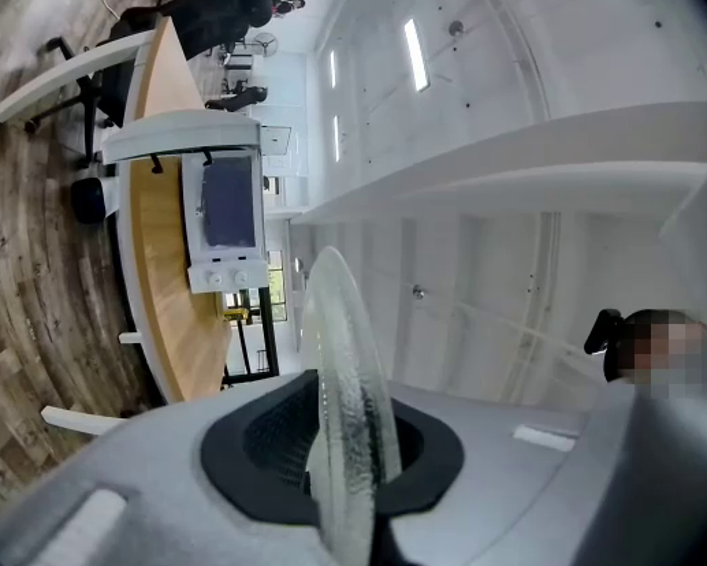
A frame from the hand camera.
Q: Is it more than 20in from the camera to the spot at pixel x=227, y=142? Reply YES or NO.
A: NO
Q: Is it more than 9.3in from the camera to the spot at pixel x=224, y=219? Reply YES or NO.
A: YES
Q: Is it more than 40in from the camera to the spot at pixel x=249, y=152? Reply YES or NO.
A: NO
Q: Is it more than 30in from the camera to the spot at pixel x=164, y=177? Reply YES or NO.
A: NO
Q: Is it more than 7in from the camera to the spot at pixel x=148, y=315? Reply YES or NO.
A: YES
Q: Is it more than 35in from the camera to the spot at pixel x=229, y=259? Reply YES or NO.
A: NO
